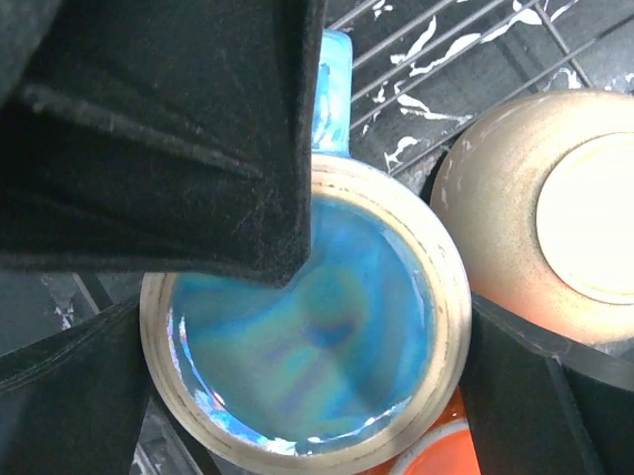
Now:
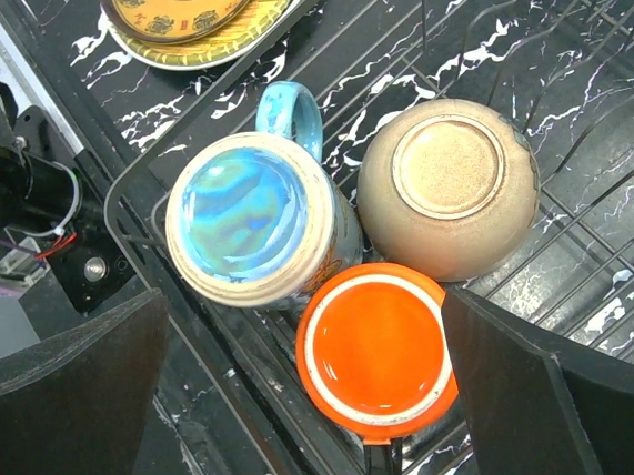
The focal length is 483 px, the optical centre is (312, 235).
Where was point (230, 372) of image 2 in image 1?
hidden
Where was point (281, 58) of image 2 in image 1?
out of view
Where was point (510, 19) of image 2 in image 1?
out of view
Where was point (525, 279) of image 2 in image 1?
hidden
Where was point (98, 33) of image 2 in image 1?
out of view
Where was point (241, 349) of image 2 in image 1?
hidden
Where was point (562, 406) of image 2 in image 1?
on the gripper
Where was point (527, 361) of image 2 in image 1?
on the gripper
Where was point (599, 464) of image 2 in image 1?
on the gripper
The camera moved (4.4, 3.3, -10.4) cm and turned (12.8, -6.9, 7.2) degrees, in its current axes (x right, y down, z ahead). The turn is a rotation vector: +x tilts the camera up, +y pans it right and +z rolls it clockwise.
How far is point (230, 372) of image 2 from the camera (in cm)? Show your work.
Match in image 1: hidden, so can't triangulate
Estimated depth ≈ 35.9 cm
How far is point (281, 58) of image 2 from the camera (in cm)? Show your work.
Match in image 1: out of view, so can't triangulate
Estimated depth ≈ 39.3 cm
